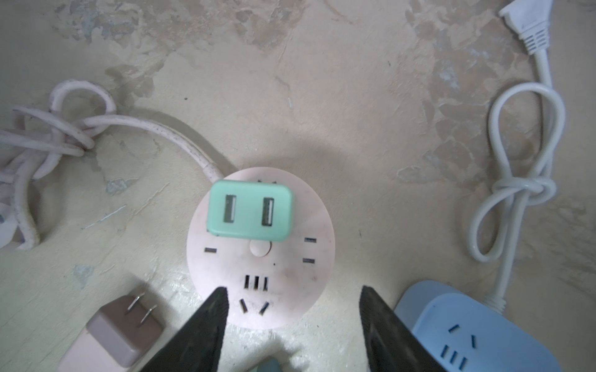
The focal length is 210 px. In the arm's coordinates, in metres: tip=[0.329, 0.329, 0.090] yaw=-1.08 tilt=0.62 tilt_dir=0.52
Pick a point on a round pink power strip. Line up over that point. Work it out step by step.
Round pink power strip: at (274, 275)
Where the gripper would land: (293, 276)
Offset right in the image: about -0.013 m
Offset up in the image: about 0.000 m
Image right, in the arm's axes = (cos(yaw), sin(yaw)) = (cos(-1.08), sin(-1.08)) = (0.471, -0.882)
Image up, in the arm's axes = (-sin(yaw), cos(yaw)) = (0.882, 0.471)
Move = offset right * image right + offset up * image up = -0.013 * (0.471, -0.882) + 0.000 * (0.882, 0.471) = (-0.006, 0.011) m
Target = tip + move = (0.329, 0.329) + (-0.006, 0.011) = (0.323, 0.340) m
Length of the move = sqrt((-0.006)^2 + 0.011^2) = 0.013 m
Lined up already (within 0.02 m)? 0.013 < 0.02, so yes
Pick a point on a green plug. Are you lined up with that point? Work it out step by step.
Green plug: at (251, 208)
Where the gripper would land: (293, 276)
Offset right in the image: about -0.019 m
Offset up in the image: about 0.039 m
Image right, in the arm's axes = (cos(yaw), sin(yaw)) = (cos(-1.08), sin(-1.08)) = (0.471, -0.882)
Image up, in the arm's axes = (-sin(yaw), cos(yaw)) = (0.882, 0.471)
Move = offset right * image right + offset up * image up = -0.019 * (0.471, -0.882) + 0.039 * (0.882, 0.471) = (0.025, 0.035) m
Target = tip + move = (0.329, 0.329) + (0.025, 0.035) = (0.354, 0.364) m
Length of the move = sqrt(0.025^2 + 0.035^2) = 0.043 m
Lined up (within 0.02 m)? 0.043 >= 0.02, so no
